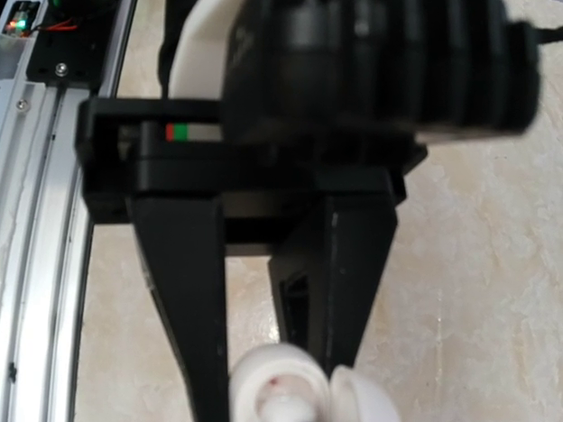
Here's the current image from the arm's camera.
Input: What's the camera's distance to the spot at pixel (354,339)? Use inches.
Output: approximately 4.5 in
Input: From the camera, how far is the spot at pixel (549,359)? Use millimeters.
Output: approximately 391 mm
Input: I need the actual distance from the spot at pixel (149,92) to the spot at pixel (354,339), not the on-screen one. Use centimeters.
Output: approximately 34.2 cm
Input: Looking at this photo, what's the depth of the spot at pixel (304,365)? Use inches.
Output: approximately 4.1 in
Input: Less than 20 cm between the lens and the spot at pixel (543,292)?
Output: no
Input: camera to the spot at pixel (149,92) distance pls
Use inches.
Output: approximately 15.6 in
